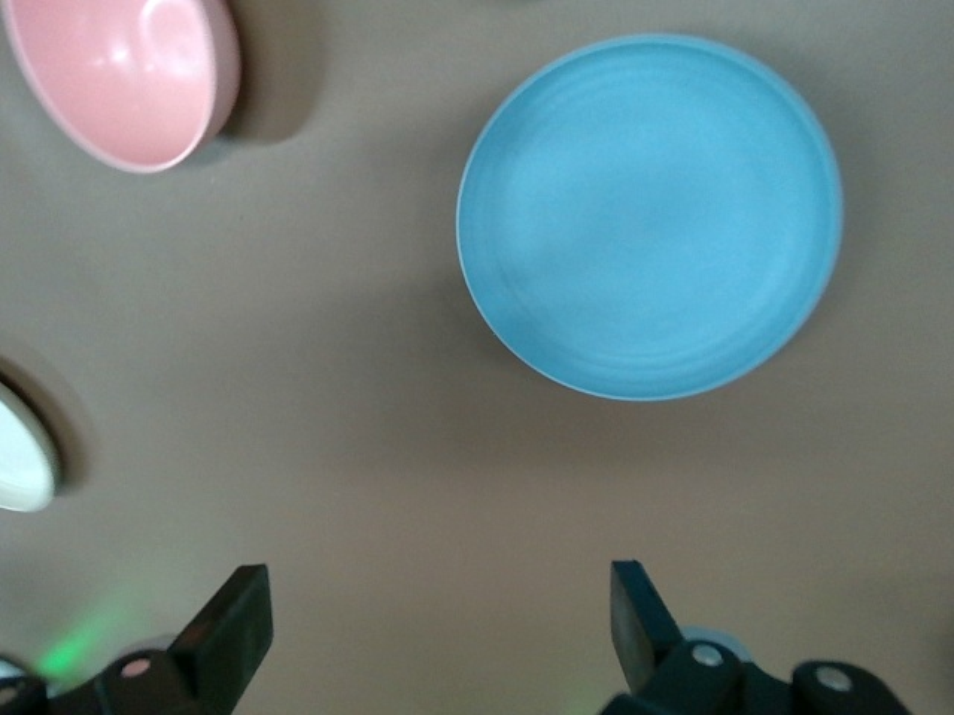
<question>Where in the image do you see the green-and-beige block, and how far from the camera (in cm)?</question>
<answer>no green-and-beige block in this image</answer>
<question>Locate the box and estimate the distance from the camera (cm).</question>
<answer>box not found</answer>
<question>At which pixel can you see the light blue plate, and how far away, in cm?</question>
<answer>649,216, 32.8 centimeters</answer>
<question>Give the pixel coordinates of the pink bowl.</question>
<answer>127,75</answer>
